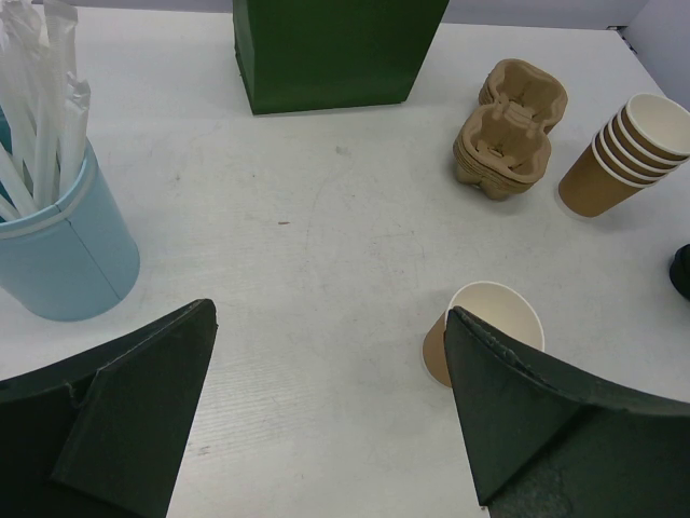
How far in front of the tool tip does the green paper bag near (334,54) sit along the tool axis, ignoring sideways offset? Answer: The green paper bag near (334,54) is 39.4 cm ahead.
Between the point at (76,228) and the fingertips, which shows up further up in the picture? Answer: In the picture, the point at (76,228) appears further up.
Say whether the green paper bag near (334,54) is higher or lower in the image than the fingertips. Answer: In the image, the green paper bag near (334,54) appears higher than the fingertips.
